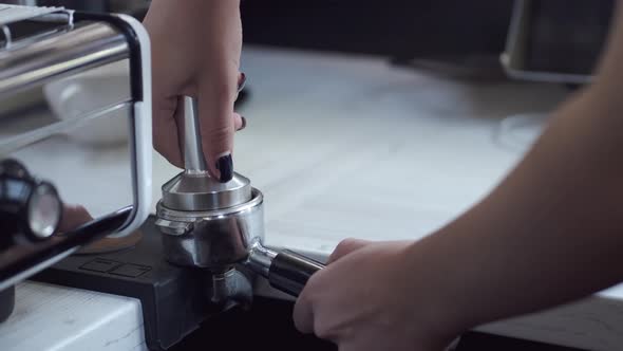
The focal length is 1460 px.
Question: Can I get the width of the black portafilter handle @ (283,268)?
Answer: Just about 2.5 centimetres.

